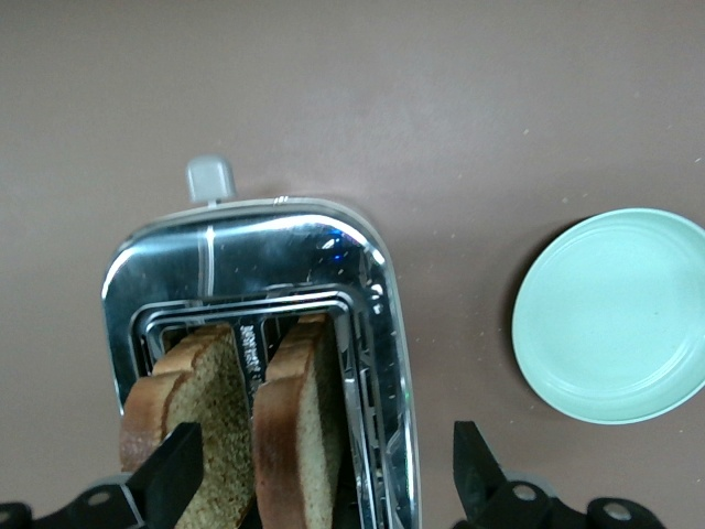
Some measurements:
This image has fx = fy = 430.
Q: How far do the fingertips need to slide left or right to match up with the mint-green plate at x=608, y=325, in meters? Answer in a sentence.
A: Centering the tool tip on the mint-green plate at x=608, y=325 calls for a sideways translation of 0.245 meters right.
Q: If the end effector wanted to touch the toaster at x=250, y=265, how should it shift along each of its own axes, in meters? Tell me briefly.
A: Go 0.040 meters left, 0.061 meters up and 0.044 meters forward.
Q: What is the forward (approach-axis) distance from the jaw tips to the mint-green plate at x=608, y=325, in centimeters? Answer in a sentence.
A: To be level with the mint-green plate at x=608, y=325, the gripper must still advance 23.1 centimeters.
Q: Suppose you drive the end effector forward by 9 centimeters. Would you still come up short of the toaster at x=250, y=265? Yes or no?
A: No
